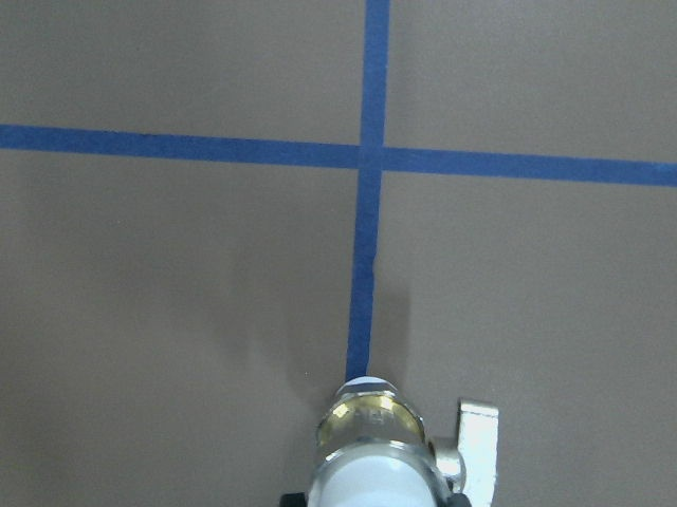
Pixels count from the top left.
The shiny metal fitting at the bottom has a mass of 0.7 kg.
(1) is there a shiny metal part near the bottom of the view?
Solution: Yes, there's a shiny metal part at the bottom.
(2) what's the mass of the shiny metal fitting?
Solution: 0.7 kg
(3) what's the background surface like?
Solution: flat, plain grey-brown panel
(4) In the actual world, the point at [390, 226] is how far from the point at [369, 449]?
Solution: Roughly 0.092 m
(5) the depth at the point at [369, 449]?
Solution: Roughly 0.154 m
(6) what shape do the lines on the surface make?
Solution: a cross
(7) For this image, determine the depth of the point at [628, 98].
Solution: Roughly 0.203 m
(8) What's the range from the camera to the point at [483, 219]?
Solution: Roughly 0.209 m
